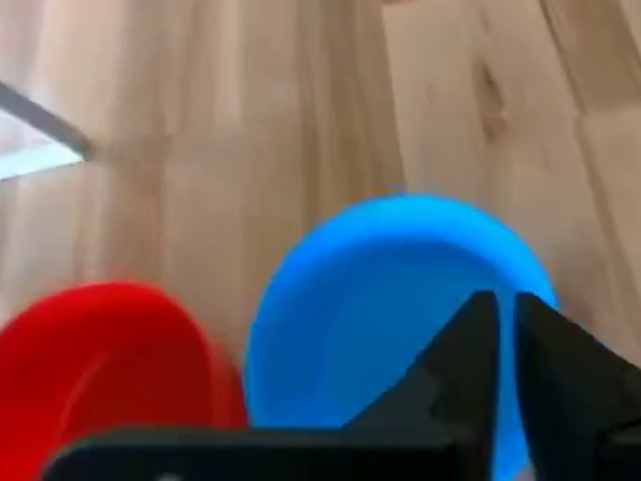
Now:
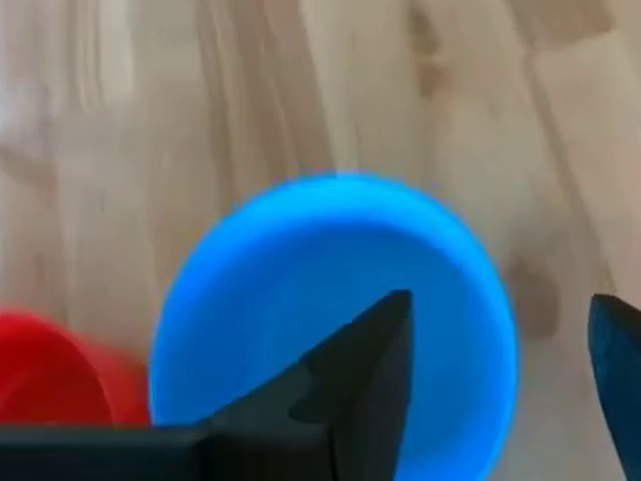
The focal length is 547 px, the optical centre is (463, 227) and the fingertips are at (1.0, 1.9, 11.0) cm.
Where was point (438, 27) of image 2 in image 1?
[504, 90]
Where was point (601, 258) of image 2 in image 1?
[633, 288]
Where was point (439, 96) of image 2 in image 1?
[502, 145]
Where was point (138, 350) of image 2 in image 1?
[224, 337]
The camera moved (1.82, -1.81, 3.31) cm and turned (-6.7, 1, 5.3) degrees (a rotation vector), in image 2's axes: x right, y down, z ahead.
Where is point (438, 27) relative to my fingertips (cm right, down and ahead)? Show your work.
Match in image 1: (504, 90)
Lens distortion: small
Without the rotation = (504, 90) rotated by (6.7, -1, -5.3) degrees = (479, 17)
Disparity in x = 479 - 438 = 41 px
Pixels from centre = 479 - 463 = 16 px
Depth = (focal length · move right - pixels from centre · move ahead) / disparity = (547 · 1.82 - 16 · 3.31) / 41 = (995.54 - 52.96) / 41 = 942.58 / 41 = 23.0 cm
Right of the camera = (x - centre x) · depth / focal length = (438 - 463) · 23.0 / 547 = -1.1 cm
Down from the camera = (y - centre y) · depth / focal length = (27 - 227) · 23.0 / 547 = -8.4 cm
Offset = (right, down, depth) - fingertips = (-1.1, -8.4, 23.0) - (1.0, 1.9, 11.0) = (-2.1, -10.3, 12.0) cm
Is that point where the fingertips would close? no
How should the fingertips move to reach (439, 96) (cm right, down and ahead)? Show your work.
Match in image 1: (502, 145)
Lens distortion: small
Without the rotation = (502, 145) rotated by (6.7, -1, -5.3) degrees = (482, 75)
Disparity in x = 482 - 439 = 43 px
Pixels from centre = 482 - 463 = 19 px
Depth = (focal length · move right - pixels from centre · move ahead) / disparity = (547 · 1.82 - 19 · 3.31) / 43 = (995.54 - 62.89) / 43 = 932.65 / 43 = 21.7 cm
Right of the camera = (x - centre x) · depth / focal length = (439 - 463) · 21.7 / 547 = -1.0 cm
Down from the camera = (y - centre y) · depth / focal length = (96 - 227) · 21.7 / 547 = -5.2 cm
Offset = (right, down, depth) - fingertips = (-1.0, -5.2, 21.7) - (1.0, 1.9, 11.0) = (-2.0, -7.1, 10.7) cm
Is that point where the fingertips would close? no
